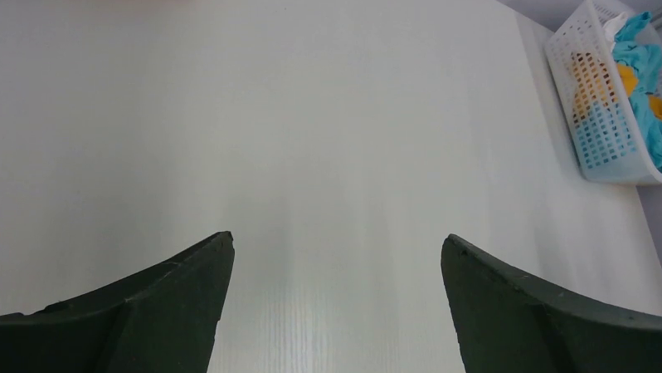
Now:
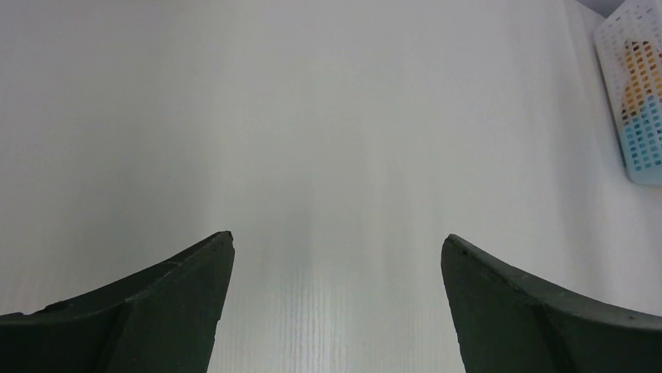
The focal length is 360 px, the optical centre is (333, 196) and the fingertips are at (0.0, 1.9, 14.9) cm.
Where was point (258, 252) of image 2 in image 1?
[244, 254]
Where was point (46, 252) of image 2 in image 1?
[34, 257]
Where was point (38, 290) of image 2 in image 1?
[25, 294]
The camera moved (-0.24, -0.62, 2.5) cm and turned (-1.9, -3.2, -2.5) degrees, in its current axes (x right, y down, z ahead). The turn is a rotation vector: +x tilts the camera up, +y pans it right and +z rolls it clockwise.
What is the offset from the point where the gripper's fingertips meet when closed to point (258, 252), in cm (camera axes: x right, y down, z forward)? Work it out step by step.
Match in image 1: (244, 254)
Lens distortion: small, but there's too little parallax to triangulate reliably
Depth ≈ 27.7 cm
Right of the camera = (x − centre x) × depth / focal length = (258 − 333) × 27.7 / 360 = -5.8 cm
Down from the camera = (y − centre y) × depth / focal length = (252 − 196) × 27.7 / 360 = 4.3 cm
From the fingertips = (right, down, depth) − fingertips = (-5.8, 4.3, 27.7) − (0.0, 1.9, 14.9) = (-5.8, 2.4, 12.8) cm
Would closing now pinch that exact spot? no
